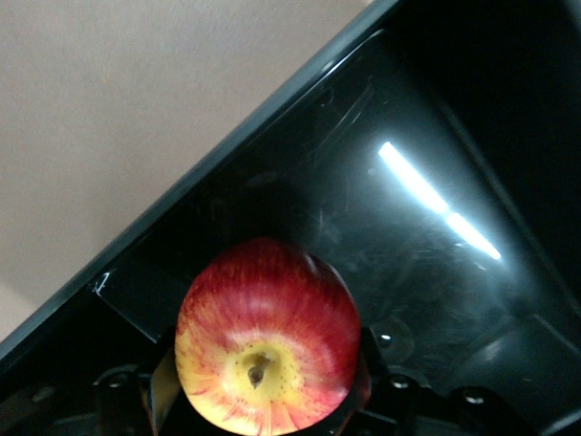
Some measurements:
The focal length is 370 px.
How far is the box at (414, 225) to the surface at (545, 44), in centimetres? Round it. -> about 11 cm
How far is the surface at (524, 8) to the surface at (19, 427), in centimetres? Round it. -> about 18 cm
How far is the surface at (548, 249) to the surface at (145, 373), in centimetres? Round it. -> about 21 cm
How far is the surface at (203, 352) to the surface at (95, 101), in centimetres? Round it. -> about 14 cm
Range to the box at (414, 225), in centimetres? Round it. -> about 21 cm
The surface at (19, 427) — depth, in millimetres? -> about 93 mm
